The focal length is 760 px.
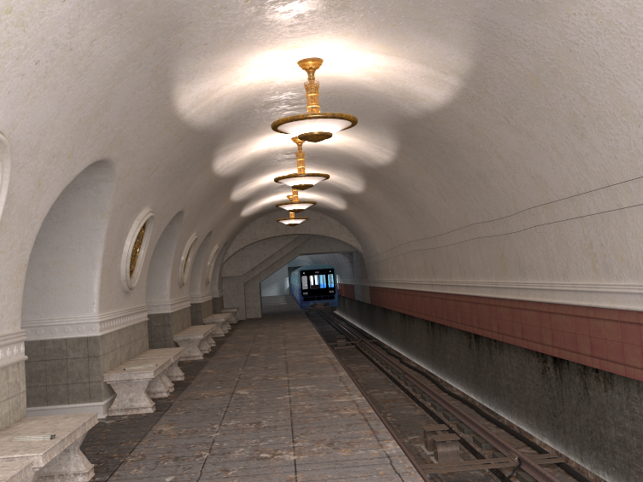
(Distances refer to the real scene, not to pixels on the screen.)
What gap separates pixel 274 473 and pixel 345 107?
645cm

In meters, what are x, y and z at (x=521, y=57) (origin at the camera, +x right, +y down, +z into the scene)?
(1.84, -1.69, 6.92)

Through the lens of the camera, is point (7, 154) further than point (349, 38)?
No

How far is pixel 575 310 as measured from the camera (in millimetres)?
8773

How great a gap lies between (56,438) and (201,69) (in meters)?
4.00

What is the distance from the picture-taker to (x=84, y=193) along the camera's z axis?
860cm

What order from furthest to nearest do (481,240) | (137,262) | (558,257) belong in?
(481,240) > (137,262) > (558,257)

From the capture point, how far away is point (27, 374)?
907 cm

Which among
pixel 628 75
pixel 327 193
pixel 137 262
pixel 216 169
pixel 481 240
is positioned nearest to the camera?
pixel 628 75

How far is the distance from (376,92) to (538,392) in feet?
15.5

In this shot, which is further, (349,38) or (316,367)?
(316,367)

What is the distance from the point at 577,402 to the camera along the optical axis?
9191 millimetres

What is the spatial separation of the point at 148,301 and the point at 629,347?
394 inches

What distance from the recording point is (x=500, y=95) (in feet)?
26.2

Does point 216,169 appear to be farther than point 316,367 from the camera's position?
Yes

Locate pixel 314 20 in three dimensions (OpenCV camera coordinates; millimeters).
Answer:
(-67, -2165, 7377)

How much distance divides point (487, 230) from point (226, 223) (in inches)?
444

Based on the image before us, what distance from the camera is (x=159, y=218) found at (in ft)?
39.5

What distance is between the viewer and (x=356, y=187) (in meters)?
18.6

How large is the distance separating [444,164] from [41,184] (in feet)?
22.6

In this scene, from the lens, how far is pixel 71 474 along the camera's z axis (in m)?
6.12

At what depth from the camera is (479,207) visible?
38.0 feet

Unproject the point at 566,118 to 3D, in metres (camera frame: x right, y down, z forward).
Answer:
(2.36, -1.18, 7.23)
